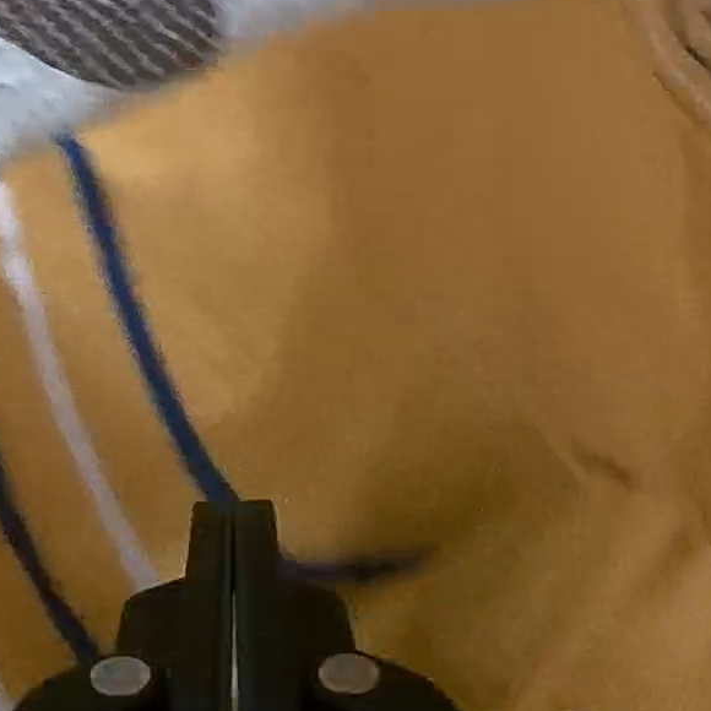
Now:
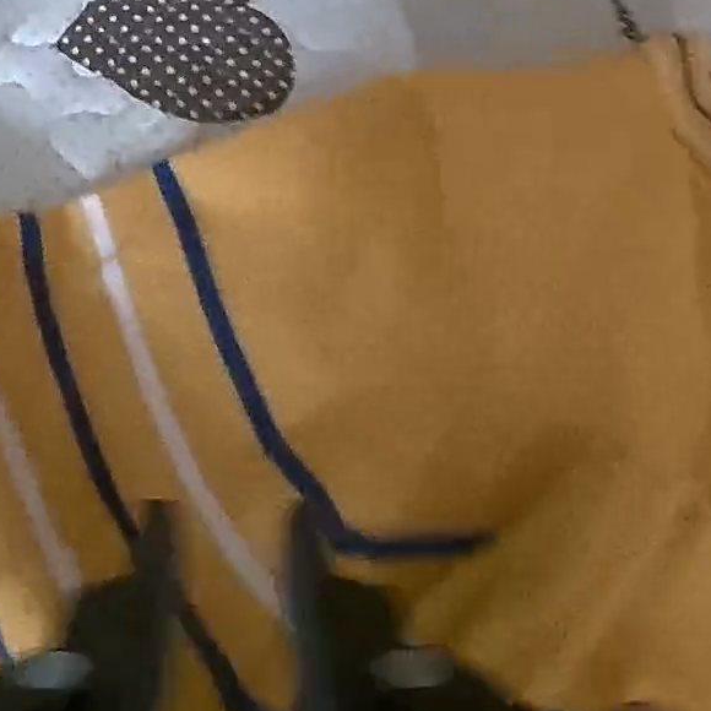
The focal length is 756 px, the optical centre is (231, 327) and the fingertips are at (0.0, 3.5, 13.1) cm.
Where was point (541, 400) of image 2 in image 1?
[497, 384]
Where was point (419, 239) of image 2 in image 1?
[358, 205]
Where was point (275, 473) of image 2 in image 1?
[189, 480]
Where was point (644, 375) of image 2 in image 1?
[622, 360]
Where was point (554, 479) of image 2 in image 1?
[512, 478]
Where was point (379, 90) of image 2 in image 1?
[317, 38]
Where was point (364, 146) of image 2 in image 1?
[298, 102]
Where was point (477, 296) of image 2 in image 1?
[424, 267]
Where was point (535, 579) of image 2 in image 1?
[488, 598]
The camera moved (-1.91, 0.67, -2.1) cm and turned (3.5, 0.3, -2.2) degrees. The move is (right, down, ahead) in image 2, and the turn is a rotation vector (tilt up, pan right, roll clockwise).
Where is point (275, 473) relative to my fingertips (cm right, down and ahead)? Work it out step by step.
Same point in image 1: (189, 480)
Lens distortion: small
With the camera's turn undone = (189, 480) rotated by (-3.5, -0.3, 2.2) degrees = (178, 527)
Shift in x = 178 - 275 = -97 px
Pixels from centre = 178 - 231 = -53 px
Depth = (focal length * move right - pixels from centre * move ahead) / shift = (756 * (-1.91) - (-53) * (-2.1)) / (-97) = (-1443.96 - 111.3) / (-97) = -1555.26 / (-97) = 16.0 cm
Right of the camera = (x - centre x) * depth / focal length = (275 - 231) * 16.0 / 756 = 0.9 cm
Down from the camera = (y - centre y) * depth / focal length = (473 - 327) * 16.0 / 756 = 3.1 cm
Offset = (right, down, depth) - fingertips = (0.9, 3.1, 16.0) - (0.0, 3.5, 13.1) = (0.9, -0.4, 2.9) cm
Would the fingertips close on that exact spot? no
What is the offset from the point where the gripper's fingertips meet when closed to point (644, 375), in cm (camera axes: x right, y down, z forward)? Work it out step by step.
Same point in image 1: (622, 360)
Lens distortion: large, but it has little effect on this depth
With the camera's turn undone = (622, 360) rotated by (-3.5, -0.3, 2.2) degrees = (617, 421)
Shift in y = 421 - 375 = 46 px
Pixels from centre = 421 - 327 = 94 px
Depth = (focal length * move down - pixels from centre * move ahead) / shift = (756 * 0.67 - 94 * (-2.1)) / 46 = (506.52 - (-197.4)) / 46 = 703.92 / 46 = 15.3 cm
Right of the camera ≈ 9.4 cm
Down from the camera ≈ 1.1 cm
Offset = (right, down, depth) - fingertips = (9.4, 1.1, 15.3) - (0.0, 3.5, 13.1) = (9.4, -2.4, 2.2) cm
Would the fingertips close on that exact spot? no
